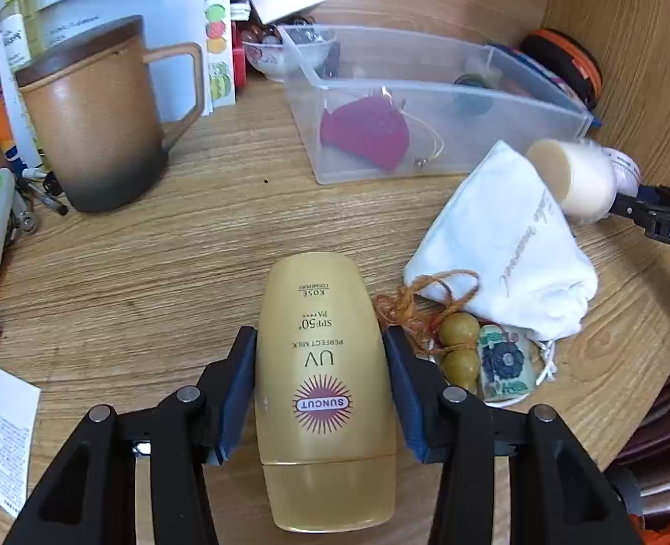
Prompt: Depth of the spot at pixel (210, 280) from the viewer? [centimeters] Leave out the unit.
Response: 15

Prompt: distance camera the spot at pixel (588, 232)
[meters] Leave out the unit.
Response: 0.21

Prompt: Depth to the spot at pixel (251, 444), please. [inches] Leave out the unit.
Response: 4

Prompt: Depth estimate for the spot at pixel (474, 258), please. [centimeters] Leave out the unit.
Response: 14

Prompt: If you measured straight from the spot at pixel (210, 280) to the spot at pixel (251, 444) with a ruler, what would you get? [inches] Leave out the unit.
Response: 3

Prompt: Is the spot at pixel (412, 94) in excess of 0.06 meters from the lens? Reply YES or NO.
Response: YES.

